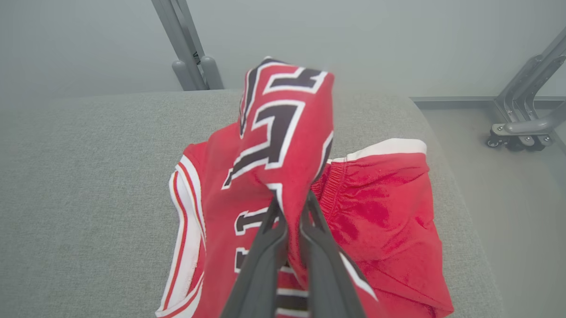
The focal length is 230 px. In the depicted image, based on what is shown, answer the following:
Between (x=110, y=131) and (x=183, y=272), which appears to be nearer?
(x=183, y=272)

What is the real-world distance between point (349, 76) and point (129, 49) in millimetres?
610

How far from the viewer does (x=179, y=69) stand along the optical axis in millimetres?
674

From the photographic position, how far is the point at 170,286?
0.671 ft

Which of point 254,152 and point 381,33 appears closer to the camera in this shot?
point 254,152

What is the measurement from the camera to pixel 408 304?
0.582ft

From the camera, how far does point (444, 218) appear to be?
0.242 m

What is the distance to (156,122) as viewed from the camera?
1.142ft

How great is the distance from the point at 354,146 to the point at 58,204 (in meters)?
0.365

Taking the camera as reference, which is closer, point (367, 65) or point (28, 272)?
point (28, 272)

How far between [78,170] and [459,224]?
1.503 ft

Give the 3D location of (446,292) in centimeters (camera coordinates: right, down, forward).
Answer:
(13.6, 11.1, 17.8)

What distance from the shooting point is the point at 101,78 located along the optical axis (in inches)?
26.98

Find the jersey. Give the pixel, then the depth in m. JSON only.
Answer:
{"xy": [281, 144], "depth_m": 0.086}

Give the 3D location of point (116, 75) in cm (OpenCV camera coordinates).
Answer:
(-47.4, -23.8, 68.1)

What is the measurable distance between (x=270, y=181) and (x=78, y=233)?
0.280 m

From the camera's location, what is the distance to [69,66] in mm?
648

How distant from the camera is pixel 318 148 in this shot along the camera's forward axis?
8.9cm
